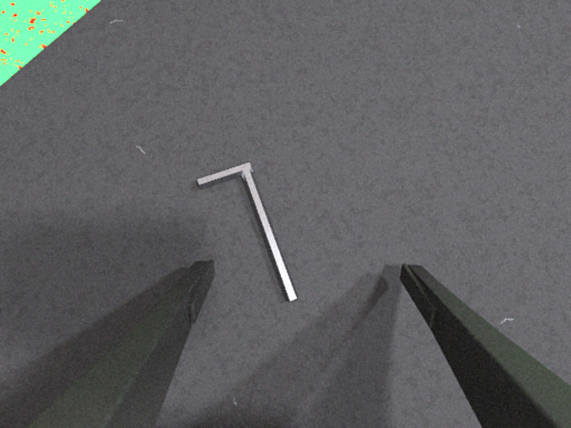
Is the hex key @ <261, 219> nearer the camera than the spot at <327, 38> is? Yes.
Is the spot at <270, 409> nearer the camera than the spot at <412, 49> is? Yes.
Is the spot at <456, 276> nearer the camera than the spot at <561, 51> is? Yes.
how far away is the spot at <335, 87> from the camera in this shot About 17.8 cm.
